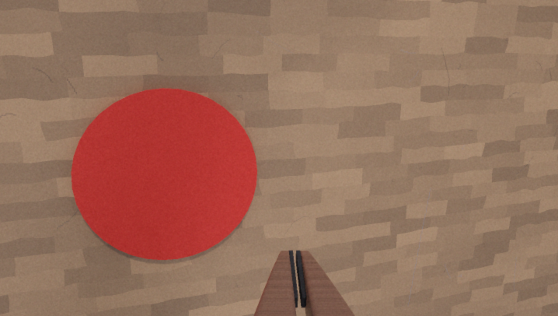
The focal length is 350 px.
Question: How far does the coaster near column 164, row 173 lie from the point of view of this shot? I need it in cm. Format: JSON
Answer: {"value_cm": 18.8}

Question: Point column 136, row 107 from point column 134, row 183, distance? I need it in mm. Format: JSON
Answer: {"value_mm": 40}

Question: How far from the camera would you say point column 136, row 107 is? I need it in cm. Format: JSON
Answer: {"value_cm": 17.6}

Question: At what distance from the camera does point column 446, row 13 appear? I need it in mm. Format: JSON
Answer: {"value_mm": 219}

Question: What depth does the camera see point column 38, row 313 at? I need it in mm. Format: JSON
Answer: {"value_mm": 191}

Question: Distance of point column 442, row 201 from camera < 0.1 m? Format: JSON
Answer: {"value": false}

